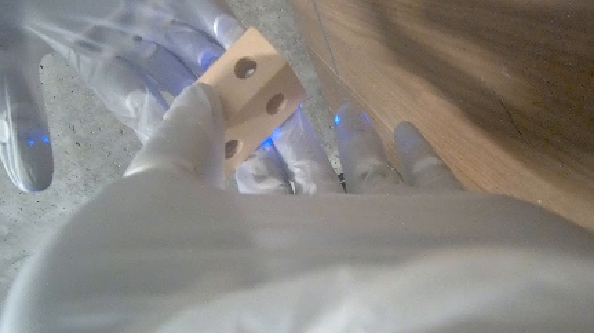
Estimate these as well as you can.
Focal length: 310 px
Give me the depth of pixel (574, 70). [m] 0.116m
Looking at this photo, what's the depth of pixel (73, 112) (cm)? 67.4cm
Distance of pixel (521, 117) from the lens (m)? 0.154m
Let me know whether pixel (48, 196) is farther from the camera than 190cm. no
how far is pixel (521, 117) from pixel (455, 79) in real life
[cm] 5.5cm
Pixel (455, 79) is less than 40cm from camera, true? yes
